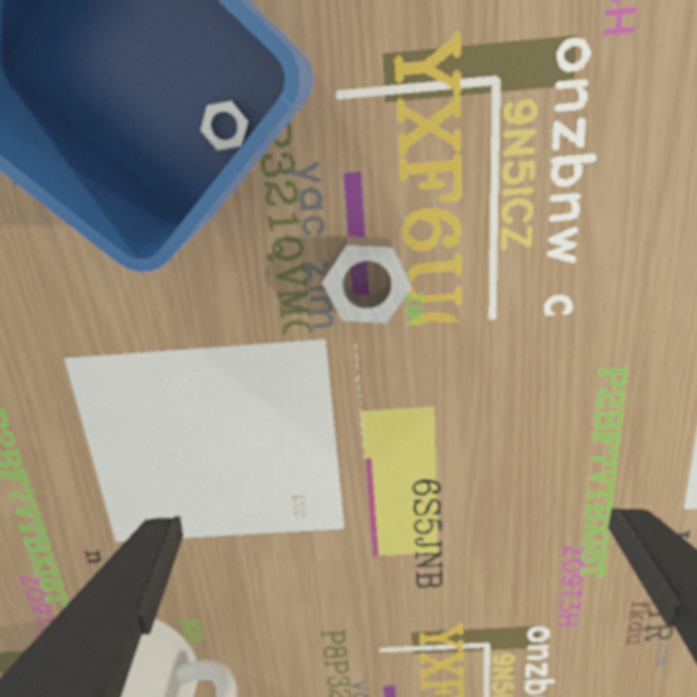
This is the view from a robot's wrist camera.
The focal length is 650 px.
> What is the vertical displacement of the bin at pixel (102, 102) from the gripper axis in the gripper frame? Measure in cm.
Go 7.6 cm up.
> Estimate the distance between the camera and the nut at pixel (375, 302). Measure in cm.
Close to 27.7 cm.
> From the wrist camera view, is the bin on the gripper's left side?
yes
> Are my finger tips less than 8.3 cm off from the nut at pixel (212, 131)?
no
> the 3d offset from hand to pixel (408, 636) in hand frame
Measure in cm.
2.9 cm right, 20.6 cm down and 16.3 cm forward, gripper frame.
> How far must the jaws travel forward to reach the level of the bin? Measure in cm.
Roughly 16.2 cm ahead of the tips.
